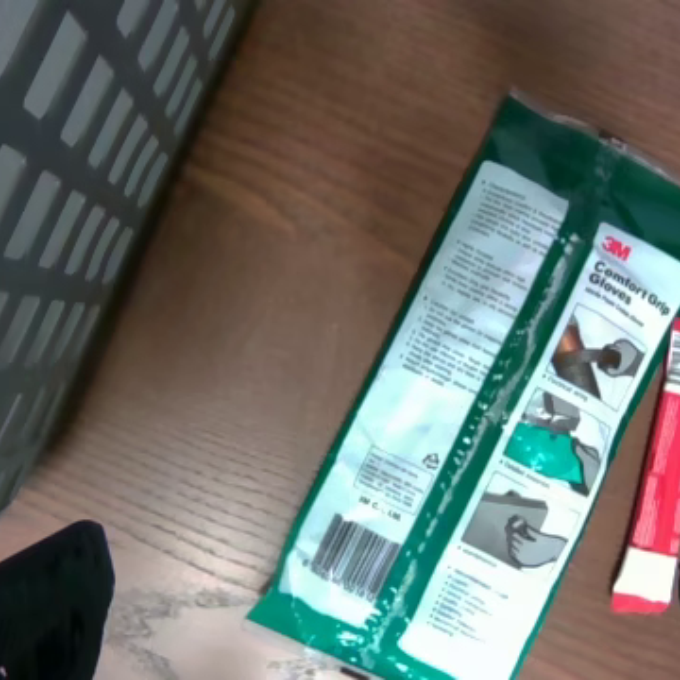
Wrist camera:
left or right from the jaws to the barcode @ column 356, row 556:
left
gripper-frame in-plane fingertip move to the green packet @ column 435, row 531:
right 2.2 centimeters, then down 14.7 centimeters
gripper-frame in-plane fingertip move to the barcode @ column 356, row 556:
left 1.7 centimeters, then down 15.6 centimeters
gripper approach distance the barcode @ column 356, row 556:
15.3 centimeters
